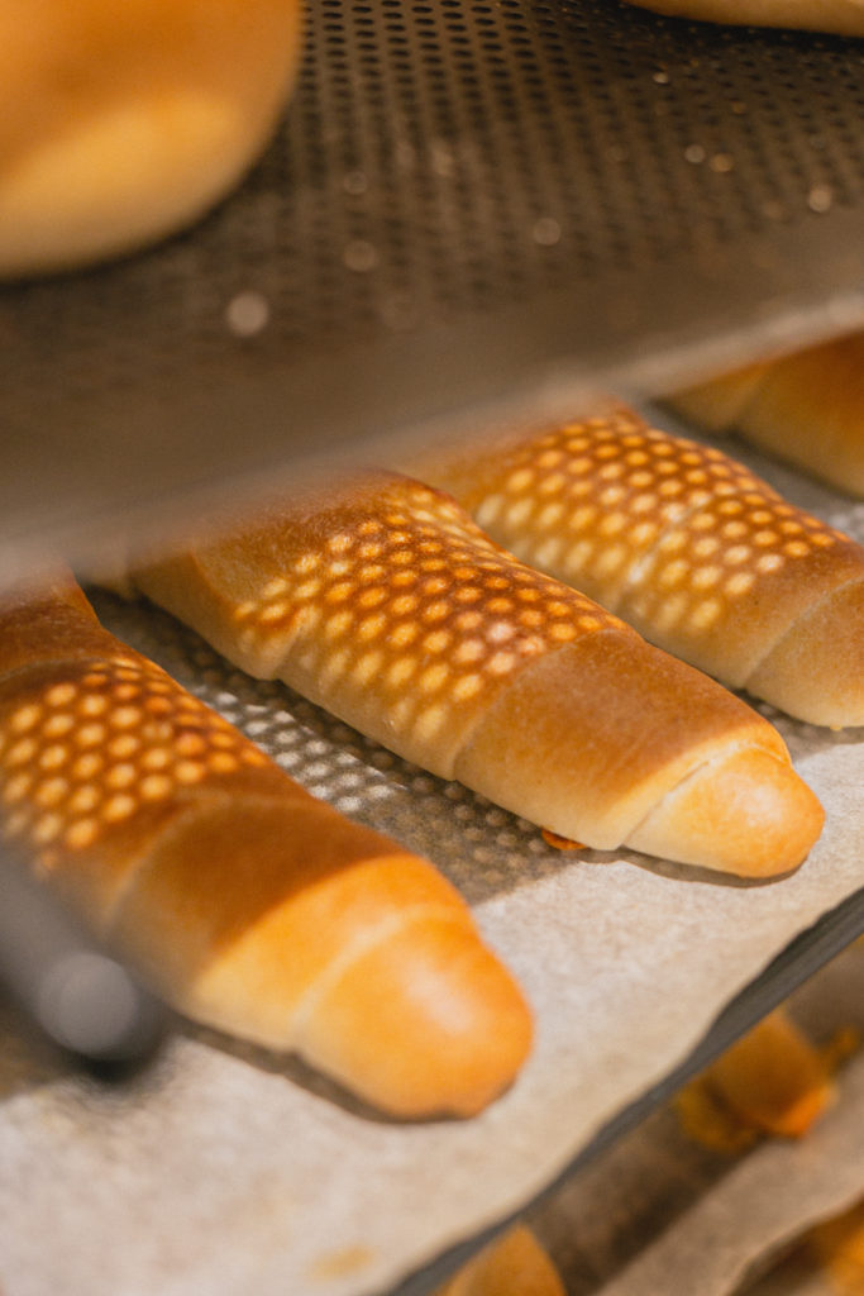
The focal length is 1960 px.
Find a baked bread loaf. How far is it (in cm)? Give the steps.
Pixel: (490, 676)
Endpoints: (195, 541), (816, 835)
Span in pixels = √((816 - 195)² + (835 - 541)²) = 687 px
True span ≈ 13.0 cm
Depth = focal length × true span / span in pixels = 1960 × 13.0 / 687 = 37.1 cm
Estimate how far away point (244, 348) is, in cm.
23.9
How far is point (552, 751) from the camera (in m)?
0.359
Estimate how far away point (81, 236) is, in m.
0.246
